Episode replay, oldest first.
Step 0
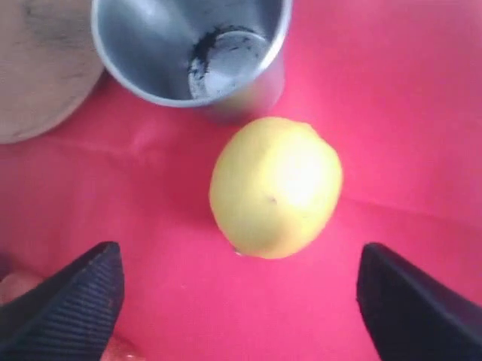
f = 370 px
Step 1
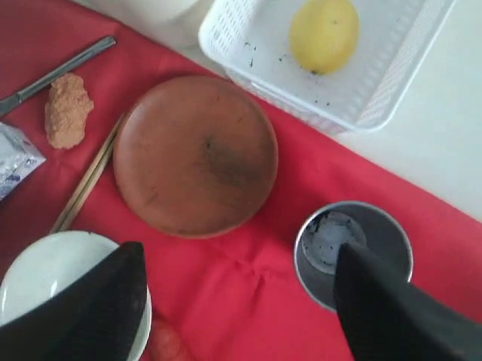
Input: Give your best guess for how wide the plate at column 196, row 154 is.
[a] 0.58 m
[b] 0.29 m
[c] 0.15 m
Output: [c] 0.15 m
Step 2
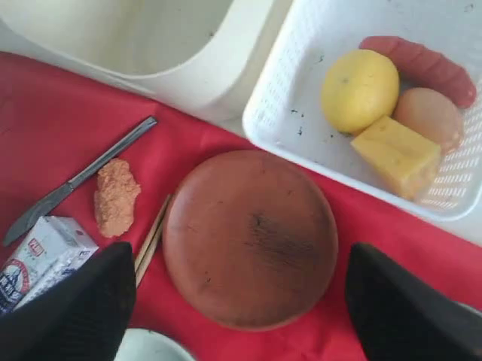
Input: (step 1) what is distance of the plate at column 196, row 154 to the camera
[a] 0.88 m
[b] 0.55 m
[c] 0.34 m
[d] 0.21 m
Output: [c] 0.34 m
